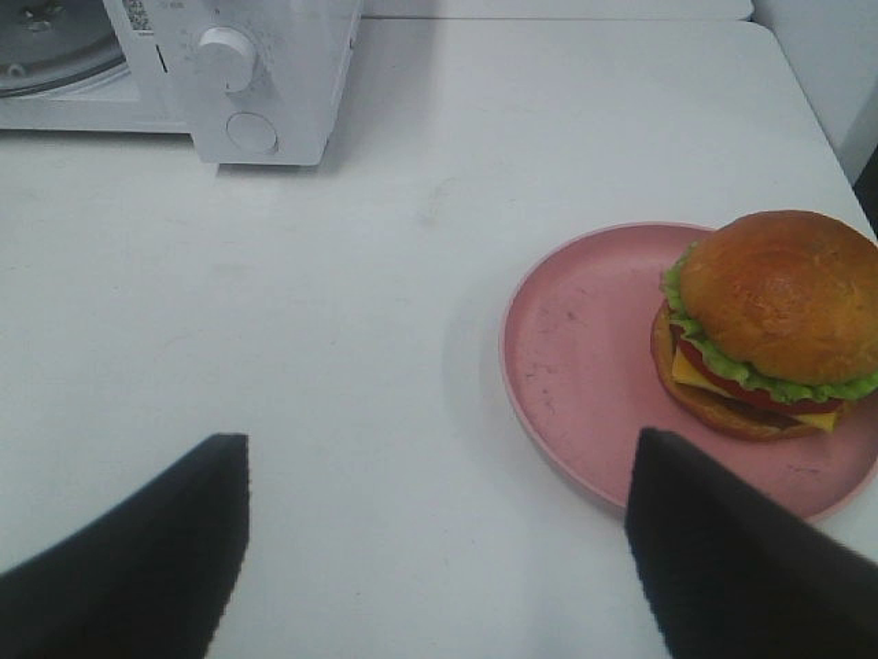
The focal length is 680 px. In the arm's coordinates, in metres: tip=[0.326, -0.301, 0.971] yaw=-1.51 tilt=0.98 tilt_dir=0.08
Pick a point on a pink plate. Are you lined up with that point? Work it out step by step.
Pink plate: at (575, 345)
Going straight down, the gripper lands: below the image
Gap right in the image ≈ 0.085 m
Gap up in the image ≈ 0.177 m
Image right, in the arm's axes = (cos(yaw), sin(yaw)) = (cos(-1.51), sin(-1.51)) = (0.061, -0.998)
Image up, in the arm's axes = (-sin(yaw), cos(yaw)) = (0.998, 0.061)
Move = gap right * image right + gap up * image up = 0.085 * (0.061, -0.998) + 0.177 * (0.998, 0.061) = (0.182, -0.074) m
New position = tip + move = (0.326, -0.301) + (0.182, -0.074) = (0.508, -0.375) m
Length of the move = sqrt(0.182^2 + (-0.074)^2) = 0.196 m
Lined up (within 0.02 m)? 0.196 >= 0.02, so no
